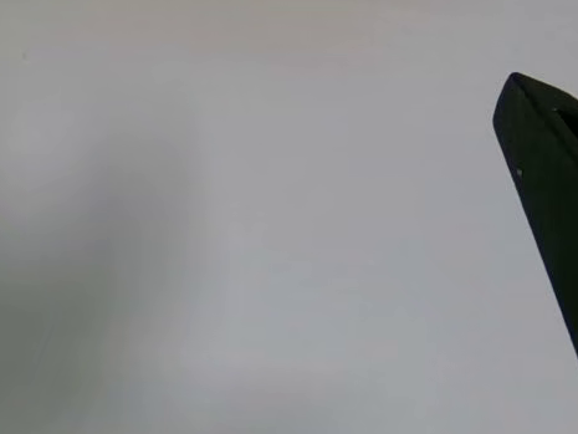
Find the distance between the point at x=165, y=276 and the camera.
258 mm
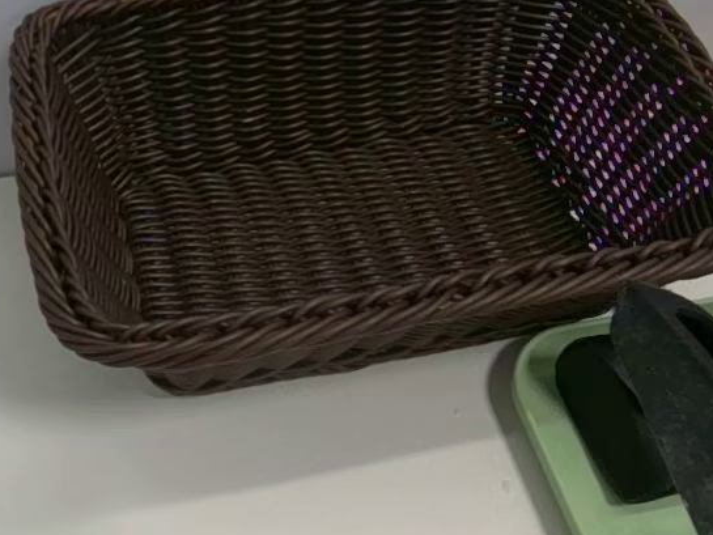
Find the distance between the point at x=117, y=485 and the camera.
351 mm
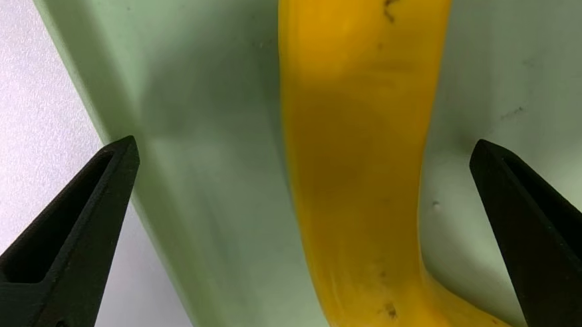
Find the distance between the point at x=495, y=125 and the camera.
127 mm
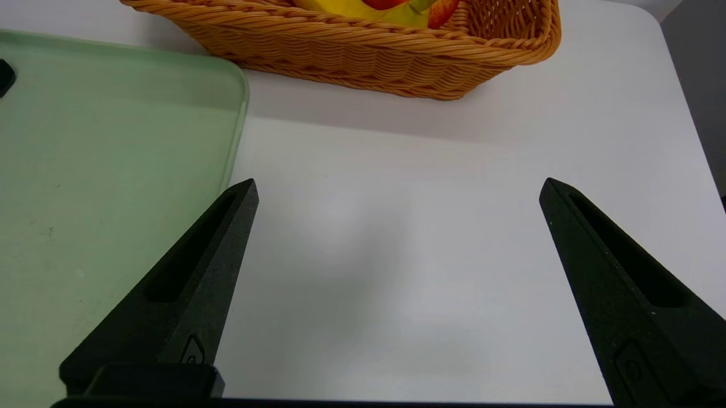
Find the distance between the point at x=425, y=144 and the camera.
303 mm
